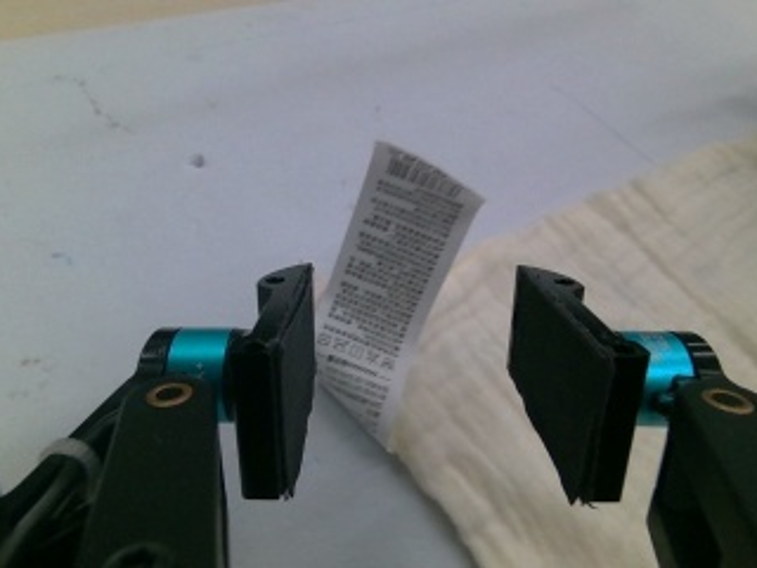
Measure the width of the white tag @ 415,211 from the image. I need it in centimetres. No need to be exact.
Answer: 3 centimeters
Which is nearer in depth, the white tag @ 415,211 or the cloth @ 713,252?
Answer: The white tag
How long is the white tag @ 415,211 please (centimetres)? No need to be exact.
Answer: 7 centimeters
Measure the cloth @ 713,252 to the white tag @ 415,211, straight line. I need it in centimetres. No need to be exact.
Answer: 16 centimeters
